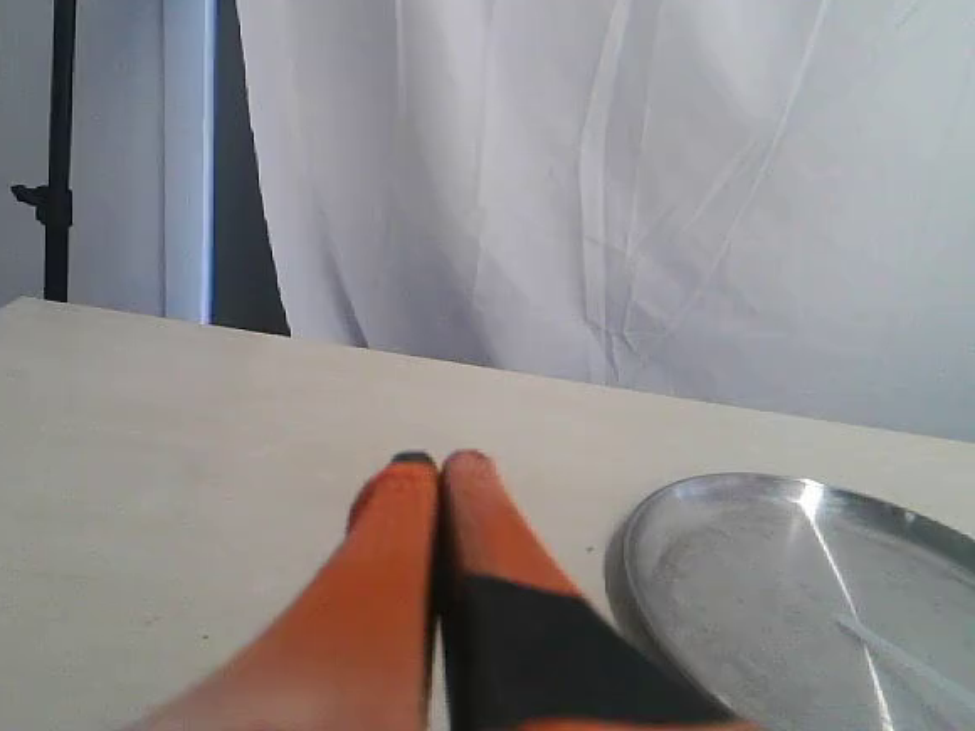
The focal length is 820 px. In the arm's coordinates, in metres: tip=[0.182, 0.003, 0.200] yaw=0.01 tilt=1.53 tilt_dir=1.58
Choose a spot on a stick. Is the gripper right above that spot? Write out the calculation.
Stick: at (928, 673)
Spot straight below the gripper: below the picture
Error right in the picture ≈ 0.261 m
Error up in the picture ≈ 0.195 m
Picture right, in the arm's axes = (cos(yaw), sin(yaw)) = (cos(0.01), sin(0.01)) = (1.000, 0.010)
Picture up, in the arm's axes = (-sin(yaw), cos(yaw)) = (-0.010, 1.000)
Move = error right × picture right + error up × picture up = 0.261 × (1.000, 0.010) + 0.195 × (-0.010, 1.000) = (0.259, 0.198) m
New position = tip + move = (0.182, 0.003) + (0.259, 0.198) = (0.441, 0.201) m
Length of the move = √(0.259² + 0.198²) = 0.326 m
Lined up (within 0.02 m)? 0.326 ≥ 0.02, so no
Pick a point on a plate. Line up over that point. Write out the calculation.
Plate: at (738, 572)
Spot straight below the gripper: below the picture
Error right in the picture ≈ 0.190 m
Error up in the picture ≈ 0.255 m
Picture right, in the arm's axes = (cos(yaw), sin(yaw)) = (cos(0.01), sin(0.01)) = (1.000, 0.010)
Picture up, in the arm's axes = (-sin(yaw), cos(yaw)) = (-0.010, 1.000)
Move = error right × picture right + error up × picture up = 0.190 × (1.000, 0.010) + 0.255 × (-0.010, 1.000) = (0.187, 0.257) m
New position = tip + move = (0.182, 0.003) + (0.187, 0.257) = (0.369, 0.260) m
Length of the move = √(0.187² + 0.257²) = 0.318 m
Lined up to begin with (within 0.02 m)? 0.318 ≥ 0.02, so no
